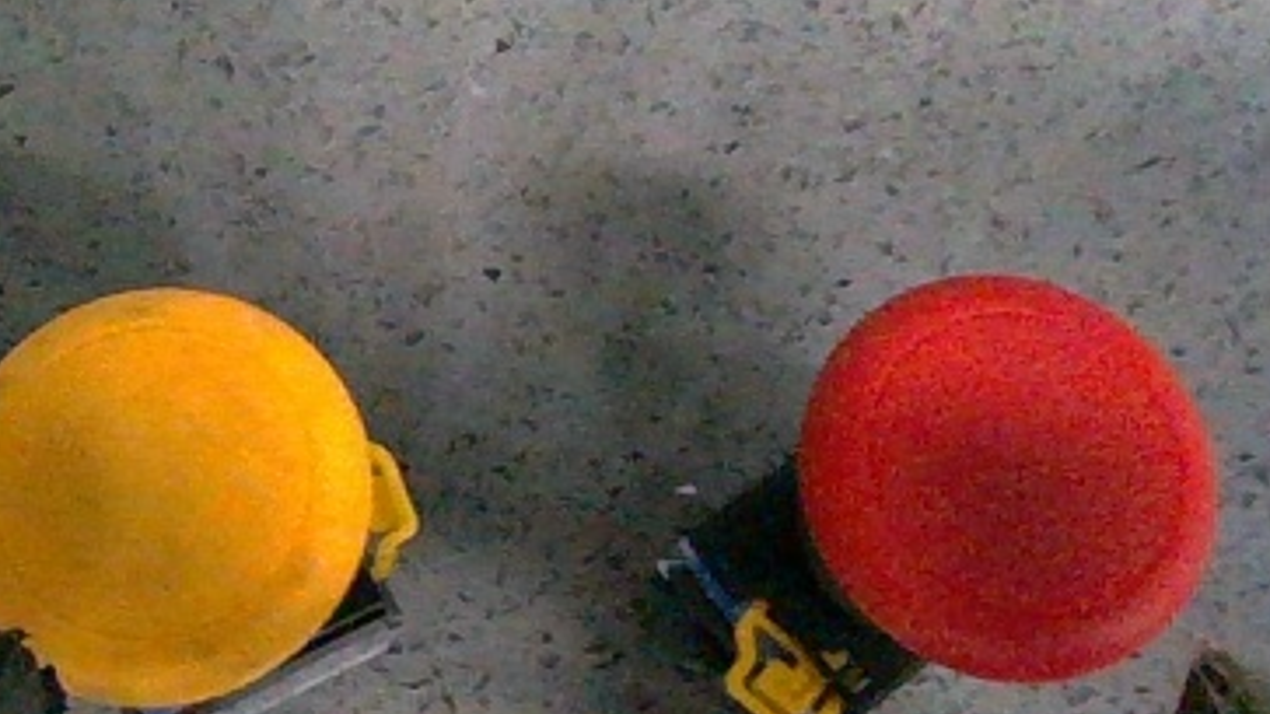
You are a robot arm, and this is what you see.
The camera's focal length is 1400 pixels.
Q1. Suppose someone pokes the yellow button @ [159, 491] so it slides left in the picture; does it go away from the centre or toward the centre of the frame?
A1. Away from the centre.

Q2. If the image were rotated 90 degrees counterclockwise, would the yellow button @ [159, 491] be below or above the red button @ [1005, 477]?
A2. Below.

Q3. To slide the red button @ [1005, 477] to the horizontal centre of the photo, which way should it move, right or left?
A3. Left.

